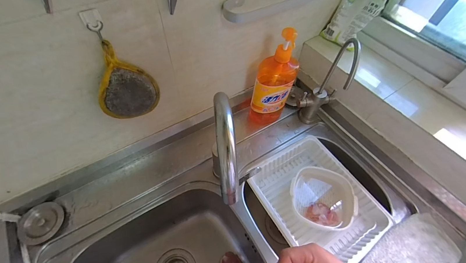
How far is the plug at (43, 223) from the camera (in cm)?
48.0
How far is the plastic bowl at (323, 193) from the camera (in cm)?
58.4
